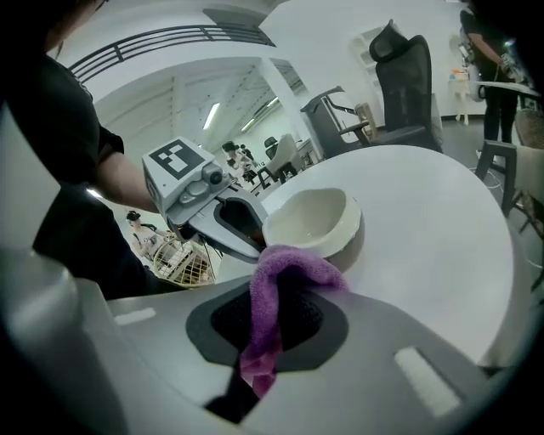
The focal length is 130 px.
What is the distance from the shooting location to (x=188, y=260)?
45.62 inches

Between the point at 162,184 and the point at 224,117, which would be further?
the point at 224,117

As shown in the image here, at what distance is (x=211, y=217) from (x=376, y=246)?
0.649ft

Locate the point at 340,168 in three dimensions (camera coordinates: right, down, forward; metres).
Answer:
(0.175, -0.112, 0.295)

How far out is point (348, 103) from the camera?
1.361 metres

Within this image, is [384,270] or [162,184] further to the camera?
[162,184]

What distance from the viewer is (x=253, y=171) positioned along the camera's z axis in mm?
2279

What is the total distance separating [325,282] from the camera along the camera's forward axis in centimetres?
8.2

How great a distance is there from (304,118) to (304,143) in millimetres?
494

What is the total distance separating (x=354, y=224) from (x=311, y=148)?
2867 millimetres

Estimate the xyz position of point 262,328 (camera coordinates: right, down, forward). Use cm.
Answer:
(-0.7, 8.9, 7.9)

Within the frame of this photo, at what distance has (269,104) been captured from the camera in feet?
11.251

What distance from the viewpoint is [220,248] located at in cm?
15.1

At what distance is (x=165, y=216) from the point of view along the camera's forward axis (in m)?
0.139

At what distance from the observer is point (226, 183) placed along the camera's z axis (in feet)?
0.609

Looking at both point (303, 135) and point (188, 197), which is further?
point (303, 135)

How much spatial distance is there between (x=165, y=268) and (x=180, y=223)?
5.047ft

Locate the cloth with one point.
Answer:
(286, 268)
